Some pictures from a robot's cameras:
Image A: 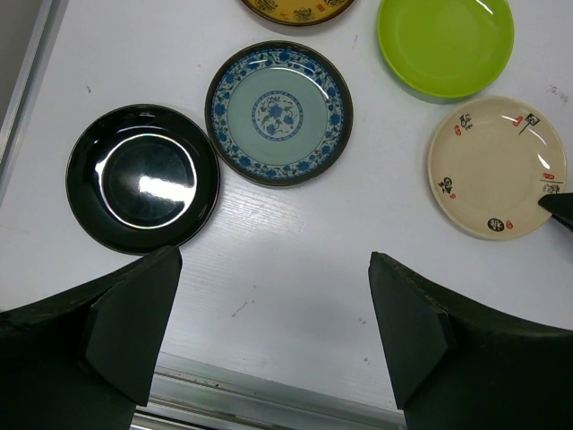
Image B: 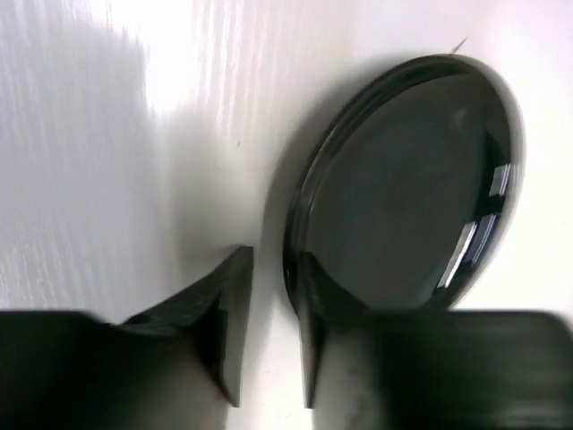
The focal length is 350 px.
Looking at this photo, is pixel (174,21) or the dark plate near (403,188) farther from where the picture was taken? the dark plate near (403,188)
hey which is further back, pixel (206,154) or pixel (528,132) pixel (528,132)
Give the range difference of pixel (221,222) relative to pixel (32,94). around 0.041 m
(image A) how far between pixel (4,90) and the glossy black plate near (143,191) around 0.182 m
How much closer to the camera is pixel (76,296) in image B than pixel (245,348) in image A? 0.234 m
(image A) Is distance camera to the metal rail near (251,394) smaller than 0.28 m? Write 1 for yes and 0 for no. 0
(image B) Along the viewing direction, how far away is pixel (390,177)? around 0.169 m
